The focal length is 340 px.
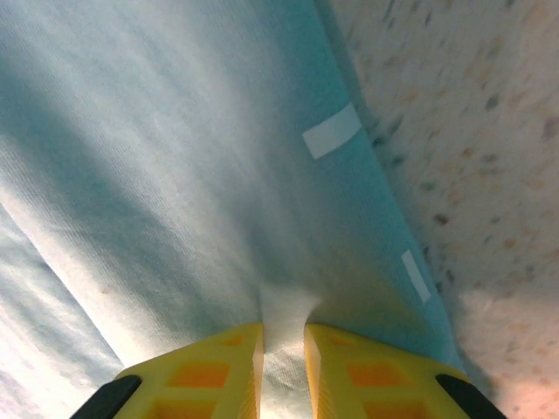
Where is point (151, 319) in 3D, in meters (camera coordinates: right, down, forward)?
(-0.040, 0.033, 0.106)

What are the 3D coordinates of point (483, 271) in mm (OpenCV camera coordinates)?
(41, 12, 69)

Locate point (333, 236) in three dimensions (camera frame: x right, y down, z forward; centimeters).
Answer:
(1.1, 0.5, 7.3)

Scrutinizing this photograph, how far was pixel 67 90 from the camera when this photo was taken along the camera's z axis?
0.081 metres

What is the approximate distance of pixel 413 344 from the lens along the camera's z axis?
0.078 m

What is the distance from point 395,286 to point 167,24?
0.229 ft

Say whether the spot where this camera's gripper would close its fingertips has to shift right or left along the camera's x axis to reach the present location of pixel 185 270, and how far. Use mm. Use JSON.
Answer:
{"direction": "left", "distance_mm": 27}

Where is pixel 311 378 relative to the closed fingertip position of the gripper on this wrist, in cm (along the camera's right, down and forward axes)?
(0.7, 0.9, -0.3)

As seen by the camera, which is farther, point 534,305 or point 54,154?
point 54,154

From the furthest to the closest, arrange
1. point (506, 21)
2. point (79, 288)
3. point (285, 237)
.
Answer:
point (79, 288)
point (285, 237)
point (506, 21)

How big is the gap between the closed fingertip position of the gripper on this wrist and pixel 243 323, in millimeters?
12

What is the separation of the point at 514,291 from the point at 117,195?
95mm

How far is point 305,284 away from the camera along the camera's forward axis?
0.080m

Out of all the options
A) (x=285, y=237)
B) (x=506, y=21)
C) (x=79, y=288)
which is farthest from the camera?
(x=79, y=288)

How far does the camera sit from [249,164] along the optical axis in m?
0.074

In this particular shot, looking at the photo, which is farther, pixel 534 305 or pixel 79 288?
pixel 79 288

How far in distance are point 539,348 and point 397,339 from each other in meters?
0.029

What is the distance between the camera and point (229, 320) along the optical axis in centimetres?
9.6

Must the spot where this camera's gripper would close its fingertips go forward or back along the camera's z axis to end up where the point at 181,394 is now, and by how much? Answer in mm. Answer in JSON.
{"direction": "back", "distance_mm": 35}

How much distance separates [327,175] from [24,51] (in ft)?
0.248

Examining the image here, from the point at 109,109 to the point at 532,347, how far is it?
10.9 centimetres

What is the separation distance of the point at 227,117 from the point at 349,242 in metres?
0.036

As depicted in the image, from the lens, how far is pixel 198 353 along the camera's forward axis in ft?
0.237

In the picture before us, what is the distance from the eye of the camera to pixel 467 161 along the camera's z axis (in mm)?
61

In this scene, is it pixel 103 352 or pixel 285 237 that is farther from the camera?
pixel 103 352

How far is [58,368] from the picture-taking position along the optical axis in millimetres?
141

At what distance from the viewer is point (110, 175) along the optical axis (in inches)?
3.44
